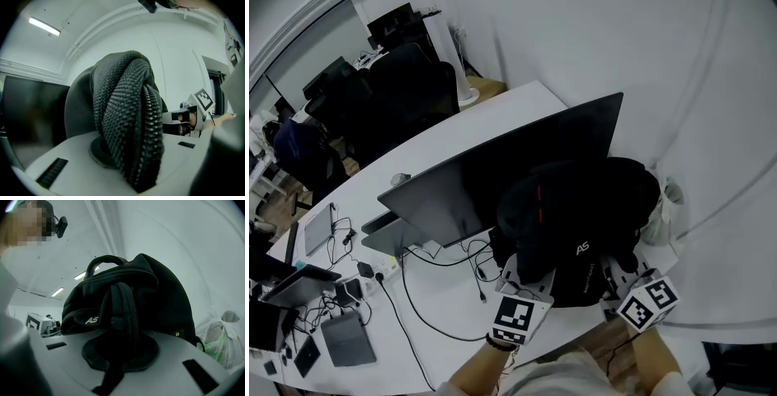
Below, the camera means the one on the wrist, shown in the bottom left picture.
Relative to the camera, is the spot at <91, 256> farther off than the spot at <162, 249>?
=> Yep
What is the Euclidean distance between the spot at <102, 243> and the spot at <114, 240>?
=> 0.73 meters
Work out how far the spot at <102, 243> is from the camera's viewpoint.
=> 1.72 meters
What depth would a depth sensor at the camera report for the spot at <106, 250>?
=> 2.06 meters
